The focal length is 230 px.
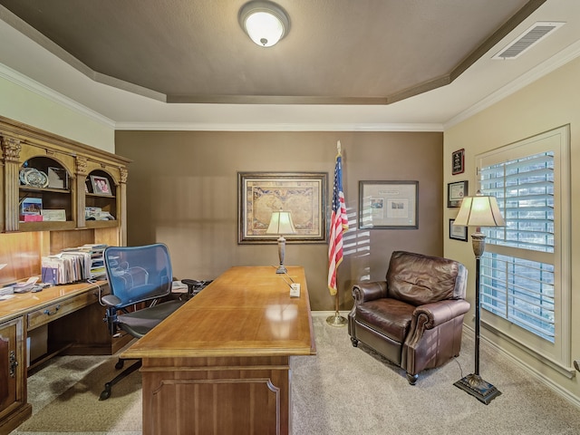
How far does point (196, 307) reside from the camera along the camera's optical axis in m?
1.57

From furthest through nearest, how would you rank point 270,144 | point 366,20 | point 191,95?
point 270,144, point 191,95, point 366,20

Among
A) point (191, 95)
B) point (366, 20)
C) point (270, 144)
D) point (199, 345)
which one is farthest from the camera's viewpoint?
point (270, 144)

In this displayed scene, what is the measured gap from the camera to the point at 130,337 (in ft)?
8.47

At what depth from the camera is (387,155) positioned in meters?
3.19

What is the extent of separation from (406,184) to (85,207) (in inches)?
152

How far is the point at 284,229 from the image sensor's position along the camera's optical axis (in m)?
2.43

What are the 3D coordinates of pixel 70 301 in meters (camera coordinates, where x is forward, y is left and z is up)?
(1.96, 1.87, -0.71)

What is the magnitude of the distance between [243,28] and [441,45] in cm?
148

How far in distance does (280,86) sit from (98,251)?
2545 mm

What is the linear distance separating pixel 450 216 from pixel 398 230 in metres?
0.68

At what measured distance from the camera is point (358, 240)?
319 cm

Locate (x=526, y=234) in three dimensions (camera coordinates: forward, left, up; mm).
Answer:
(2053, -2111, -149)

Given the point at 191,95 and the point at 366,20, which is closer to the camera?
the point at 366,20

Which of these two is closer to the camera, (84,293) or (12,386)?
(12,386)

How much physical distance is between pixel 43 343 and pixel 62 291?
29.9 inches

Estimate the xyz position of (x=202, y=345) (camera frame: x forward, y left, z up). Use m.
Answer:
(1.10, 0.42, -0.61)

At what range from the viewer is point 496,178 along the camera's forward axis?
2367mm

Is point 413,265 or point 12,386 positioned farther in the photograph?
point 413,265

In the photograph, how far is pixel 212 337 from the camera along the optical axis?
3.85 ft

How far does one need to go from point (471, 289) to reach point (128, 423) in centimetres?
351

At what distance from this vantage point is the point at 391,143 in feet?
10.5

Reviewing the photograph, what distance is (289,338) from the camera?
1169 millimetres
